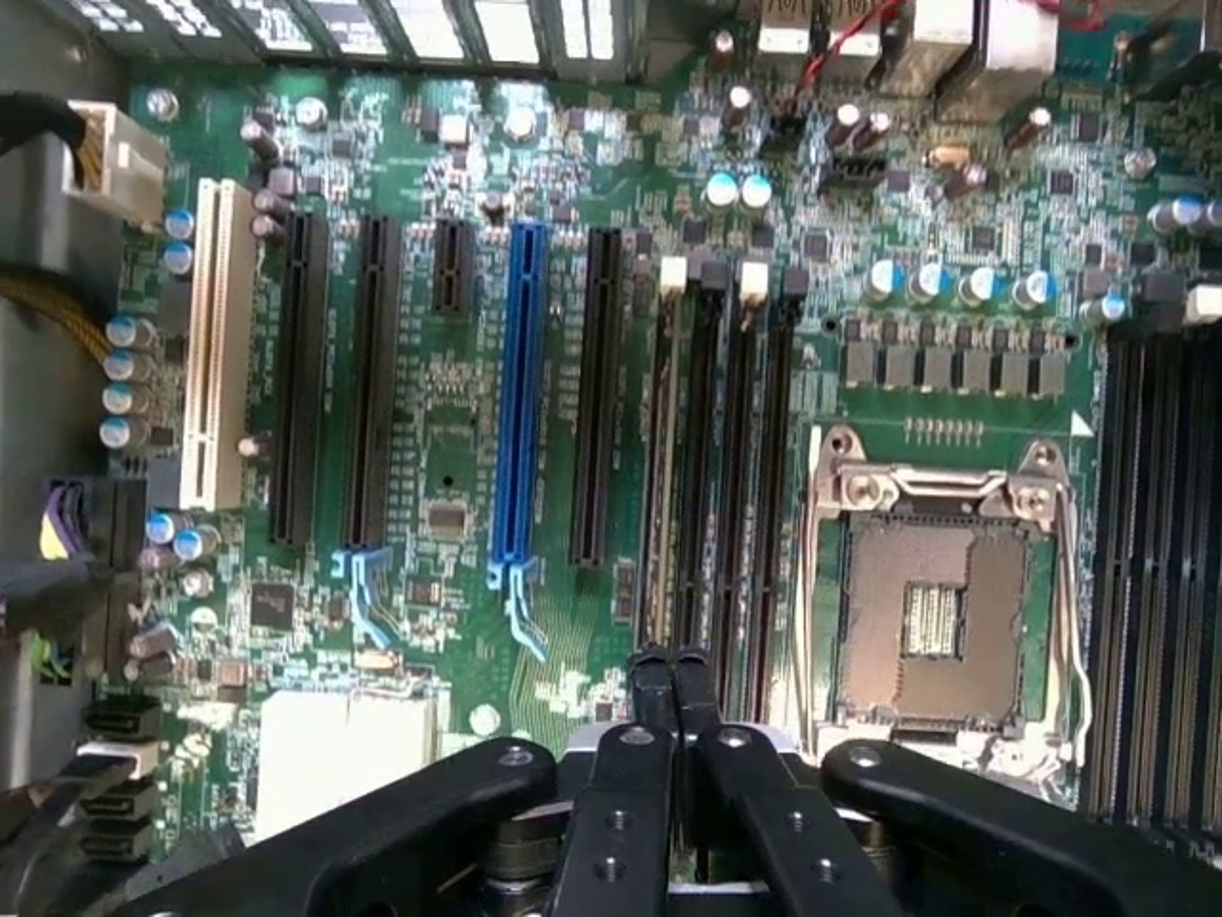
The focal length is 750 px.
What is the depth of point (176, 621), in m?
0.208
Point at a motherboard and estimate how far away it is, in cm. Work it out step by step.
Location: (516, 383)
Opposite edges: (113, 451), (1099, 403)
Apparent size = √((1099 - 113)² + (451 - 403)²) = 987 px
Real size ≈ 27.2 cm
Distance = focal length × real size / apparent size = 750 × 27.2 / 987 = 20.7 cm
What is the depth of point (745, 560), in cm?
20.4
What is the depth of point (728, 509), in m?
0.203
